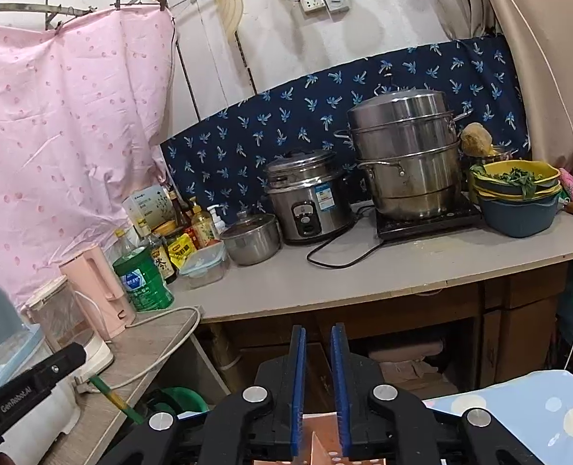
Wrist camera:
Prompt: Find the distance between the point at (212, 203) and the camera.
(1) 386.5cm (2) 224.9cm (3) 130.8cm (4) 664.4cm
Response: 3

Prompt: So how far is the point at (494, 405) from the point at (206, 427)?
(1) 38.8cm (2) 57.7cm (3) 26.1cm (4) 17.6cm
Response: 1

Prompt: Which has the larger depth value, the point at (206, 427) or the point at (494, 405)?
(1) the point at (206, 427) (2) the point at (494, 405)
Response: 2

Prompt: How far is the point at (516, 336) from where the picture was taken?
(1) 127.1cm (2) 501.4cm (3) 64.0cm (4) 252.5cm
Response: 3

